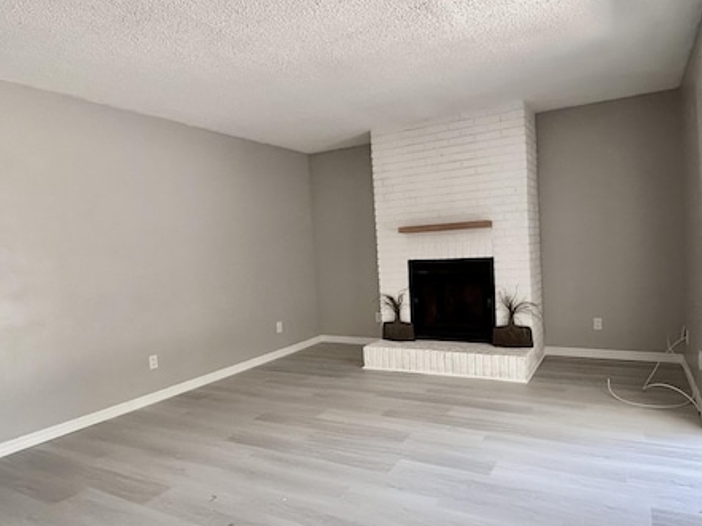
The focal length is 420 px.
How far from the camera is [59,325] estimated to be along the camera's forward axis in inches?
131

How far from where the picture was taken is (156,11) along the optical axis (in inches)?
86.2

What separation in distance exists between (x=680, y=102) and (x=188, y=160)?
4.45 meters

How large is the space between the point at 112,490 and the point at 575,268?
3.97 meters

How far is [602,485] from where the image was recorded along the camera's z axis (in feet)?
6.23

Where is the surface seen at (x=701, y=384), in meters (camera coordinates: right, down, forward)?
(2.32, 0.81, 2.48)

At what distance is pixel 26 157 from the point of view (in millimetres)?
3195

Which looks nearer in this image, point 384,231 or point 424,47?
point 424,47

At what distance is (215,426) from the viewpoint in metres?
3.15

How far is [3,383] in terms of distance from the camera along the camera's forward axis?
307 centimetres

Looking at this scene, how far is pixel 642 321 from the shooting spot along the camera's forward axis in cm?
360

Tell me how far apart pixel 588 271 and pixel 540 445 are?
2185 mm

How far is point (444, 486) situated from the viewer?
2066 millimetres

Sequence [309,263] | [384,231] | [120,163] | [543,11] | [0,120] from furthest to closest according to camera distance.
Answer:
[309,263]
[384,231]
[120,163]
[0,120]
[543,11]

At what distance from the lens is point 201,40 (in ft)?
8.16

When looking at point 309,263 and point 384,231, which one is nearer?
point 384,231

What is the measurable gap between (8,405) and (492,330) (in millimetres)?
3682

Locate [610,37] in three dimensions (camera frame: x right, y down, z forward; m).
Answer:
(1.62, -1.40, 2.38)

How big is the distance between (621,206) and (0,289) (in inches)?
193

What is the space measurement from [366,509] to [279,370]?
2.62 metres

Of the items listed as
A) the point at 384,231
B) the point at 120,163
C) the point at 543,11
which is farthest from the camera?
the point at 384,231

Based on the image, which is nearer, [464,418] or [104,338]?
[464,418]

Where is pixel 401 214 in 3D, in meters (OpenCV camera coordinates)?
(0.57, -0.52, 4.38)
